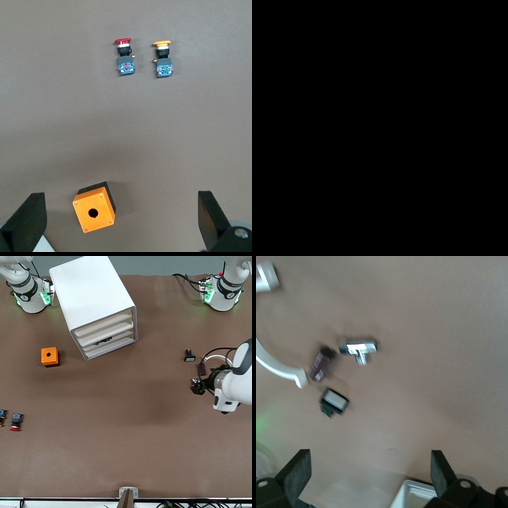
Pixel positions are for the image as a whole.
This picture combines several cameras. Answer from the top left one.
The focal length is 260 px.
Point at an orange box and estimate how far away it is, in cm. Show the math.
Position in the image: (94, 207)
Endpoints: (88, 189), (100, 228)
Span in the image = sqrt((100 - 88)^2 + (228 - 189)^2) = 41 px
Real span: about 8.8 cm
Distance = focal length * real span / span in the image = 260 * 8.8 / 41 = 55.8 cm
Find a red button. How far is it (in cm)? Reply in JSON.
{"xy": [123, 54], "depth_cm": 57.0}
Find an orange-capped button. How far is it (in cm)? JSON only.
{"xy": [163, 55], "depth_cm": 56.9}
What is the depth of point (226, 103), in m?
0.60
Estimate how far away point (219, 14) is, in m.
0.58
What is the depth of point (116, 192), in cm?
62.8
